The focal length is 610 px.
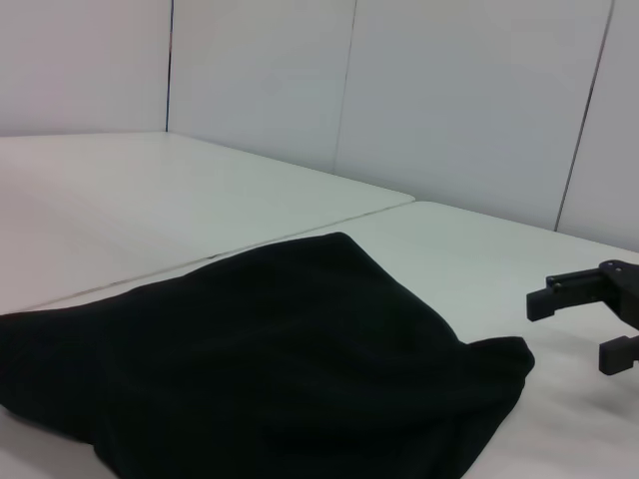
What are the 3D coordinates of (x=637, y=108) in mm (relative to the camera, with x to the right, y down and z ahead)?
(400, -166, 756)

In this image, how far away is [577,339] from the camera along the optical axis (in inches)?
19.35

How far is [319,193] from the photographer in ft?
2.862

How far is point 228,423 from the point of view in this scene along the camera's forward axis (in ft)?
1.040

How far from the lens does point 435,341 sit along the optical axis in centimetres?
42.6

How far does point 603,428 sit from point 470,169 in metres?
0.568

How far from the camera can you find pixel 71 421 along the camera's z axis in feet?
1.016

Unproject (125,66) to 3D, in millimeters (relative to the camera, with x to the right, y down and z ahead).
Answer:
(-326, -309, 1071)

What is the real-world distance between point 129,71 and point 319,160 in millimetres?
375

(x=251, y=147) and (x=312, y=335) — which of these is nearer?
(x=312, y=335)

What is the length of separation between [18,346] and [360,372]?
20.0 centimetres

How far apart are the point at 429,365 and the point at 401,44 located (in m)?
0.633

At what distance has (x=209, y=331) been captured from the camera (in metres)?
0.395

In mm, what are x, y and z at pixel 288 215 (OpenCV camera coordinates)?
(-30, -34, 742)

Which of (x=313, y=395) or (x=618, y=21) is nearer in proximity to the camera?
(x=313, y=395)

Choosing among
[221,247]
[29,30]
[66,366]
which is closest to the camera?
[66,366]

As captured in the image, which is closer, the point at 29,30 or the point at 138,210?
the point at 138,210

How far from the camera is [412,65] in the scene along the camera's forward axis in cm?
90.1

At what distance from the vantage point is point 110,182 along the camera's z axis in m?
0.777

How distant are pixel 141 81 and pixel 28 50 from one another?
0.207 m

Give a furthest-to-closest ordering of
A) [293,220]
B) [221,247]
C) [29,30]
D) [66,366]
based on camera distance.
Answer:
1. [29,30]
2. [293,220]
3. [221,247]
4. [66,366]

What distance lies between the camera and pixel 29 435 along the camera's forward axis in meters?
0.300

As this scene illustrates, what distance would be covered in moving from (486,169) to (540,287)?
31.2 centimetres
